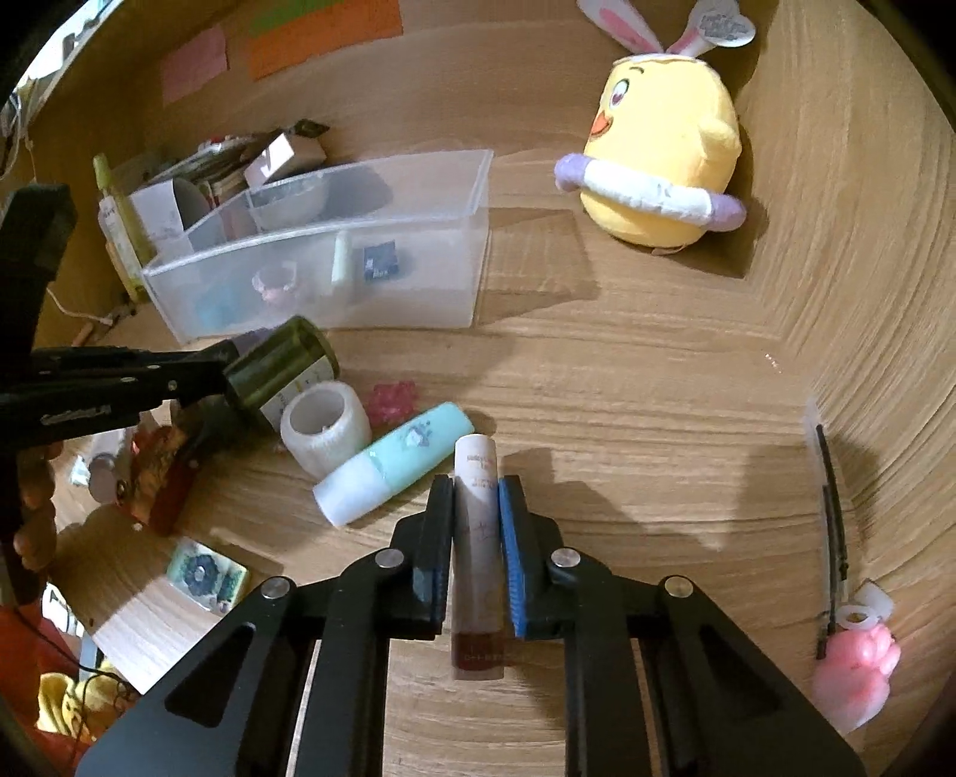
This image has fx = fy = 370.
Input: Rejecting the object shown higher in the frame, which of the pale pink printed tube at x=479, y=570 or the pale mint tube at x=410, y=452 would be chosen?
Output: The pale pink printed tube
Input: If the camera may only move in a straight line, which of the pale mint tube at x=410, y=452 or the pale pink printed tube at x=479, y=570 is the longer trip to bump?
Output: The pale mint tube
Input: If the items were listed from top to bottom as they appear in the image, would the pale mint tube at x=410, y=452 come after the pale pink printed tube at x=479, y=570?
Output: No
